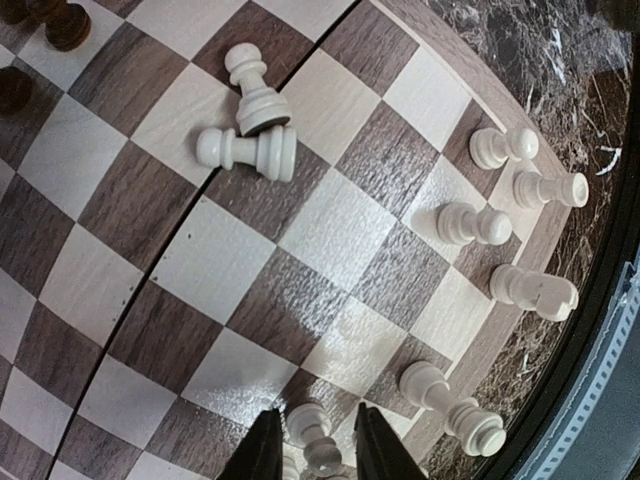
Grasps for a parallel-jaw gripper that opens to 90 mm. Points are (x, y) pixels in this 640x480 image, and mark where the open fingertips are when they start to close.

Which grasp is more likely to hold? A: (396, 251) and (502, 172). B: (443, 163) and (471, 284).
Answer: B

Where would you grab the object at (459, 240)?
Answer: [[432, 260], [486, 185]]

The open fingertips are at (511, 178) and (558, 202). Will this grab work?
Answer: Yes

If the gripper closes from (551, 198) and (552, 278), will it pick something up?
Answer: No

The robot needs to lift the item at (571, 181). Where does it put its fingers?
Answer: [[533, 146], [537, 232]]

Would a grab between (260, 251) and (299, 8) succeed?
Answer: Yes

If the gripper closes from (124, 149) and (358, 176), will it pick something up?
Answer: Yes

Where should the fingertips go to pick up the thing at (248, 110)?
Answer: [[167, 105], [336, 153]]

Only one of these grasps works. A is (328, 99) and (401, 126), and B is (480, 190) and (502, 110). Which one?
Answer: B

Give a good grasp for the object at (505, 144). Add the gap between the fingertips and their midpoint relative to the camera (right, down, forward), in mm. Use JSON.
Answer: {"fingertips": [[467, 131], [511, 164]], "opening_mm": 26, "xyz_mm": [69, -35, 116]}

